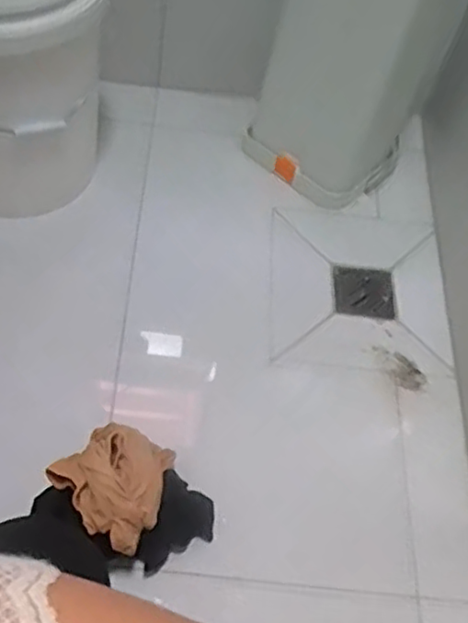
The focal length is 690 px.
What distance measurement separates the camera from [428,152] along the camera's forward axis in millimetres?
1247

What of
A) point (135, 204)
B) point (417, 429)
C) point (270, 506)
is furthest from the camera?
point (135, 204)

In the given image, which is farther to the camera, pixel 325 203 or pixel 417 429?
pixel 325 203

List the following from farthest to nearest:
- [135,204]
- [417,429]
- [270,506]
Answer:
1. [135,204]
2. [417,429]
3. [270,506]

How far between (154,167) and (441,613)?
823 mm

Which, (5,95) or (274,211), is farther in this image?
(274,211)

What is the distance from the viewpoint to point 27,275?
1003 mm

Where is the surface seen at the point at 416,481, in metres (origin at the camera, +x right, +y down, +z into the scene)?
(0.244, 0.232, 0.943)

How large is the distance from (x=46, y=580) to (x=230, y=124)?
1152 mm

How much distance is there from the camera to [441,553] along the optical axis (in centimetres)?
88.9

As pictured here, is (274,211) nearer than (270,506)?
No

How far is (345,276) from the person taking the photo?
1.134 metres

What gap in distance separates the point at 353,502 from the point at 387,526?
5.2 centimetres

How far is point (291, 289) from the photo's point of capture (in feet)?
3.594

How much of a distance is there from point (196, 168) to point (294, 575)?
2.329ft

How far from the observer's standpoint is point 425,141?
4.146 feet

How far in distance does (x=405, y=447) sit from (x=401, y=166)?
533 millimetres

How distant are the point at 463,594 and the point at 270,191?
0.695 meters

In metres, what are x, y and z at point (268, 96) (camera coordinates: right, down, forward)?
(0.053, -0.356, 1.193)

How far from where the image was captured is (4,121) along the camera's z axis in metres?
0.915

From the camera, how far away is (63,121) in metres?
0.966

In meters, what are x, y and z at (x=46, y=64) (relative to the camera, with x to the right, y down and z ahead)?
(-0.245, -0.320, 0.903)

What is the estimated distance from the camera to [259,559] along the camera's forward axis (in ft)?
2.785
